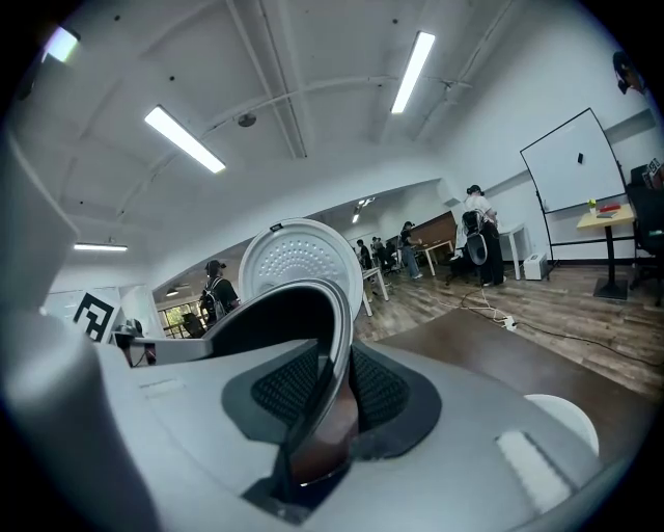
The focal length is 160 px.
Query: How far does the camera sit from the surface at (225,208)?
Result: 2788 millimetres.
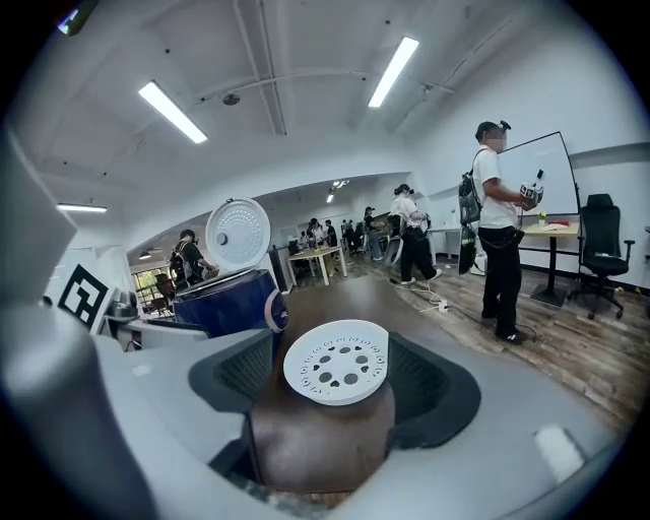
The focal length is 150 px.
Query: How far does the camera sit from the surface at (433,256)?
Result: 2826 millimetres.
